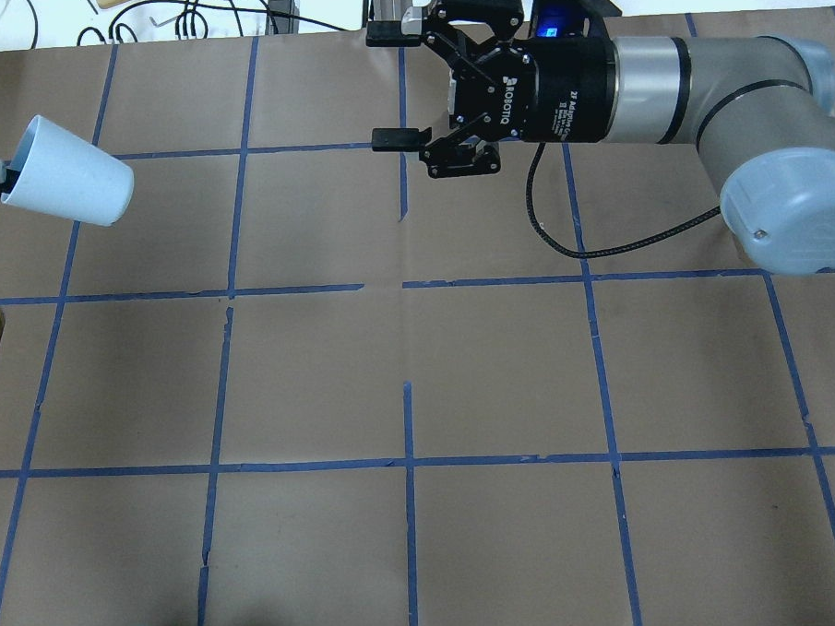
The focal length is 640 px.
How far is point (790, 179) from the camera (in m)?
0.361
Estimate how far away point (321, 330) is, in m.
0.864
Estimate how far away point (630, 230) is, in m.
0.911
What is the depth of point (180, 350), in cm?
86.5
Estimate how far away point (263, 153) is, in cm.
98.9
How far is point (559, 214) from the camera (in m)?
0.915
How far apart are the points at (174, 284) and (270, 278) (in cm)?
13.6
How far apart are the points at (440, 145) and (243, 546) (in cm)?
52.7
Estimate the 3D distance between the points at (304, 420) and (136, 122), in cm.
57.4
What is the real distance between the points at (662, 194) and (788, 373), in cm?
28.9
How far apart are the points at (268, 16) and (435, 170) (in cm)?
81.3
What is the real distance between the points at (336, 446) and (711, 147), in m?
0.546
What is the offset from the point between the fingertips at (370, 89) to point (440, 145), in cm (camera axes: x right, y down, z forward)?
5.4, 3.6, 2.4
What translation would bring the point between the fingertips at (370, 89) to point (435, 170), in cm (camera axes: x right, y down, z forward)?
5.2, 5.2, 4.3
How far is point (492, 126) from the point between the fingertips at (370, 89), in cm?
9.6
